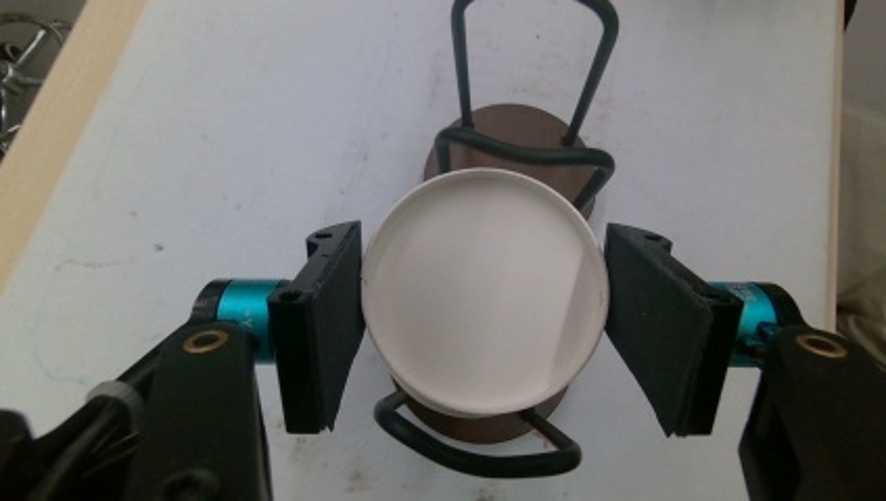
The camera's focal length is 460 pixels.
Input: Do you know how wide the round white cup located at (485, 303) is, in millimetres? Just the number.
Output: 55
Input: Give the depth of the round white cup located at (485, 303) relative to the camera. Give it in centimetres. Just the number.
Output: 10.0
